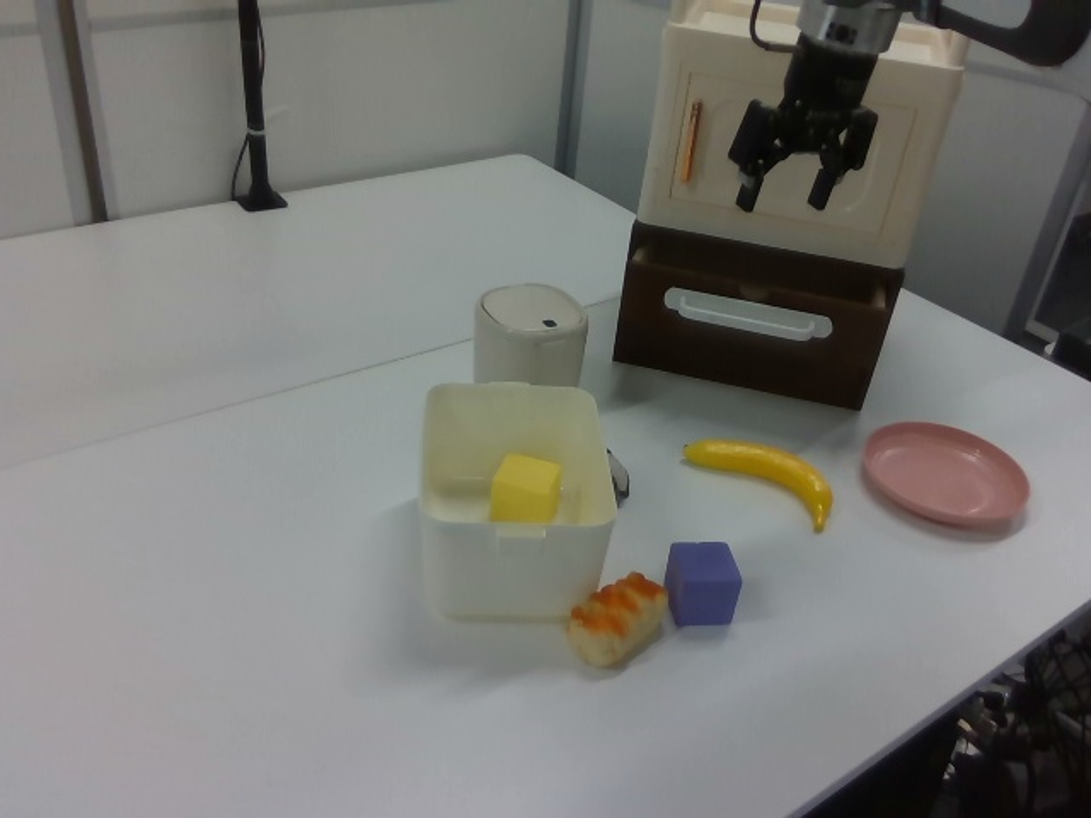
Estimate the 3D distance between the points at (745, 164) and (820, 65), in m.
0.108
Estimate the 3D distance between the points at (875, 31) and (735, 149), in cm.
15.8
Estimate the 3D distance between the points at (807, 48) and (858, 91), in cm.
6.1
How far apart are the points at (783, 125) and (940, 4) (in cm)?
26.4
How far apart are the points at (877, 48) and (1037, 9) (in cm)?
26.7
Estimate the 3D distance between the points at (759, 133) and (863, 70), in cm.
10.5
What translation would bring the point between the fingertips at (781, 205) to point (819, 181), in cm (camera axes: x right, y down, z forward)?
4.0, -2.6, 1.0
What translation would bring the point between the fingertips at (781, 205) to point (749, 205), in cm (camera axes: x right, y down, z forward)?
-3.9, 0.6, -3.1
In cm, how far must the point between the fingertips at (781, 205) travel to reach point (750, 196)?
5.1
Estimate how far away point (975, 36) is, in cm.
70.2
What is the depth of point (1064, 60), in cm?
66.7
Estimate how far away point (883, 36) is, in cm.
91.6
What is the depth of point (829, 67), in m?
0.933
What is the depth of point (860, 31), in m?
0.906
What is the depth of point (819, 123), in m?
0.989
